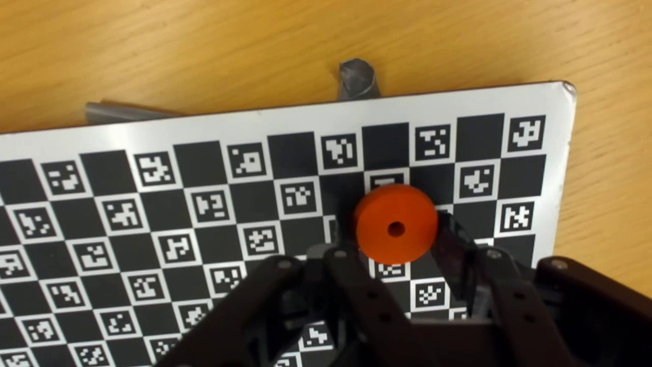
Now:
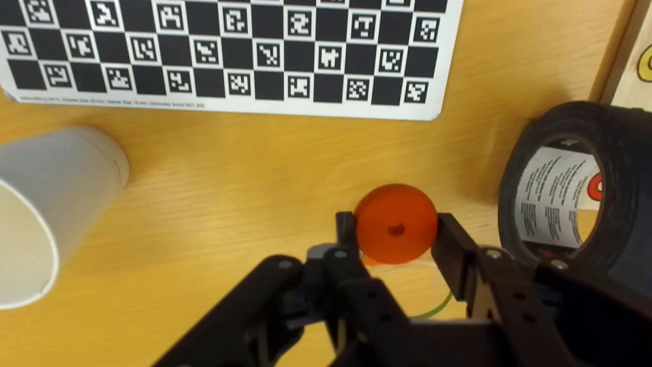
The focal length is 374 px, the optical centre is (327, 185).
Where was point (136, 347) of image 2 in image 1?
out of view
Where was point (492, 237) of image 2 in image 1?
out of view
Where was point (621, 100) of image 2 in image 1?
out of view
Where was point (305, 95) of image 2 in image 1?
out of view
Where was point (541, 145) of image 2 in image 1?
out of view
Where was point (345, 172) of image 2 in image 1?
out of view
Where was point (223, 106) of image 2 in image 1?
out of view
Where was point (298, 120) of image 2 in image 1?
out of view
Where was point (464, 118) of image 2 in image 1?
out of view
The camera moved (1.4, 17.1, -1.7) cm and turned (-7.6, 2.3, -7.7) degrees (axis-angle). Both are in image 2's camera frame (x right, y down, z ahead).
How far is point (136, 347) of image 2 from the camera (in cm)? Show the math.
Match in image 1: out of view, so can't triangulate
Depth ≈ 36.8 cm
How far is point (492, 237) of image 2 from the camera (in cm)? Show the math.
Match in image 1: out of view, so can't triangulate
Depth ≈ 31.7 cm
